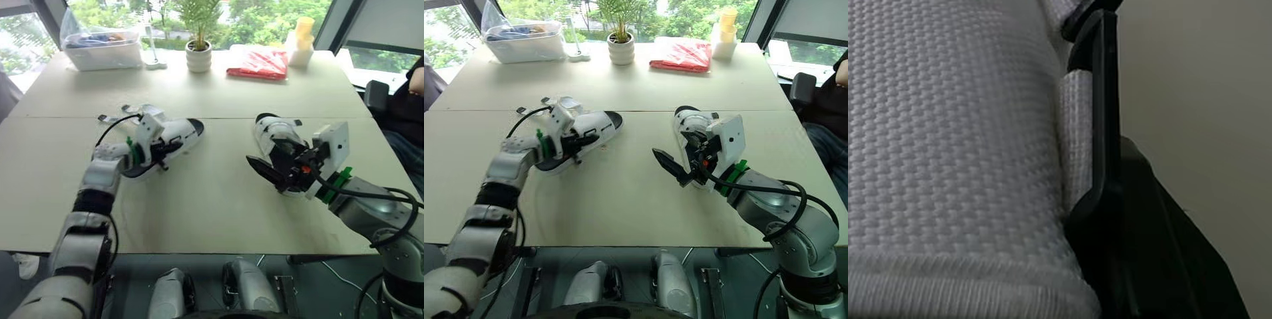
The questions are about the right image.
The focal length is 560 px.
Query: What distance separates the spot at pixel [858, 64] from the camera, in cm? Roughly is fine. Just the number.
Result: 7
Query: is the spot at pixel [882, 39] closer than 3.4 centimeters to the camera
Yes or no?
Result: No.
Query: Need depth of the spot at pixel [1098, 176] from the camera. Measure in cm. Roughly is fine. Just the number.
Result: 7
